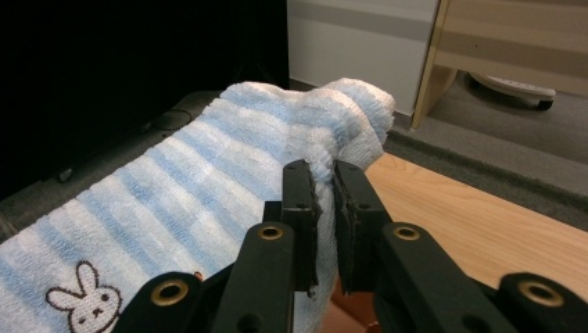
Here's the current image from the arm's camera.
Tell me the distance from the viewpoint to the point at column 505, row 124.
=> The depth is 1388 millimeters.
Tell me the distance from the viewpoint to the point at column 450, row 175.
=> The depth is 1186 millimeters.
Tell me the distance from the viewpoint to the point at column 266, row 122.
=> The depth is 157 millimeters.
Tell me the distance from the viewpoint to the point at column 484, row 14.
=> The depth is 1015 millimeters.
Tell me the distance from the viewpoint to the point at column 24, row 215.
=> The depth is 1134 millimeters.
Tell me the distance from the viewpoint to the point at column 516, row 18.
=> The depth is 972 millimeters.
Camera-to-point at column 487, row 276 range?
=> That's 279 millimeters.
